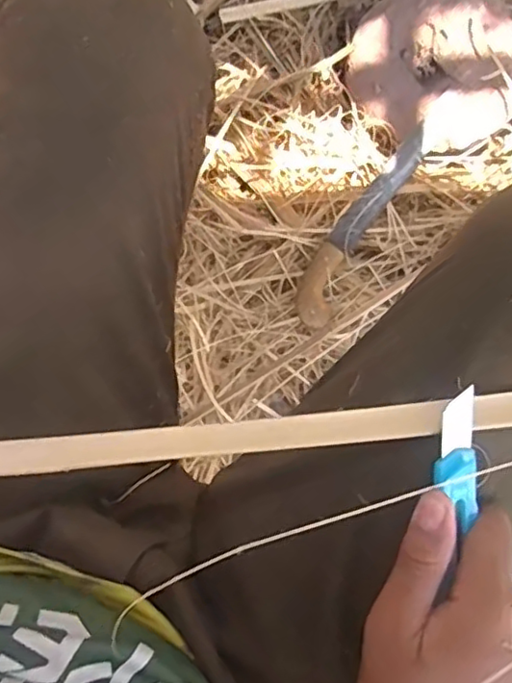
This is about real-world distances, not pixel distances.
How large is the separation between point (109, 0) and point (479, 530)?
1.018 ft

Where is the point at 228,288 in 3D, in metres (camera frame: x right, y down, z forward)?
(-0.032, -0.063, 0.721)

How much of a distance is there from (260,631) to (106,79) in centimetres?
29.0

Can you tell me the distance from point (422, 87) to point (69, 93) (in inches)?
21.34

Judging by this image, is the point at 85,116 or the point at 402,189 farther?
the point at 402,189

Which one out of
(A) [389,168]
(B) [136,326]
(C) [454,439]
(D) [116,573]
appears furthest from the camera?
(A) [389,168]

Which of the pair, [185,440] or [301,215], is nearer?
[185,440]

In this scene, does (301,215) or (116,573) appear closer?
(116,573)

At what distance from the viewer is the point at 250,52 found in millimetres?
808

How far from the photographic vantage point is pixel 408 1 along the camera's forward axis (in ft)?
2.32

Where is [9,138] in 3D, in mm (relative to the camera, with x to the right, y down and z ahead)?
(-123, -102, 307)

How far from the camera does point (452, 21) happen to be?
704mm

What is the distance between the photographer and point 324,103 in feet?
2.54

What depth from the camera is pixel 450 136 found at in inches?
27.69

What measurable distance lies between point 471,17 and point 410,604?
2.219 feet

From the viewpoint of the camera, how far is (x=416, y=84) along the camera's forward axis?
2.372ft

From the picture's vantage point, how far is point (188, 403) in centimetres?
71.0

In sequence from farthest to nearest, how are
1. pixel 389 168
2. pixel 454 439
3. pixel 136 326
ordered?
pixel 389 168 > pixel 136 326 > pixel 454 439

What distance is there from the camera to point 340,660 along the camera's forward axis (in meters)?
0.31

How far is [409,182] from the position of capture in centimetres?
72.5

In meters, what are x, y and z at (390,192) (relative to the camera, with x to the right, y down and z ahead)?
(0.156, -0.172, 0.703)

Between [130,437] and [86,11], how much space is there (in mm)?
206

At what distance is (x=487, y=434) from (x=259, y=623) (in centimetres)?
15.2
